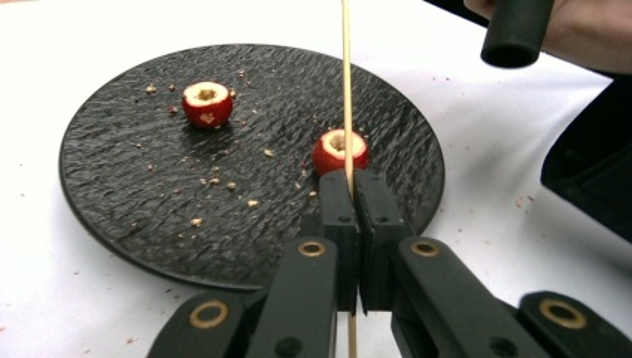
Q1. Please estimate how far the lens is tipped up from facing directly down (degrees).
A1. 45

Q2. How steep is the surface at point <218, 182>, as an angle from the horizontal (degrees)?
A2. 5

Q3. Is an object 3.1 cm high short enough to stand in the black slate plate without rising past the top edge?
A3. nope

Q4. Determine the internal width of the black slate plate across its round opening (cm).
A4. 19.2

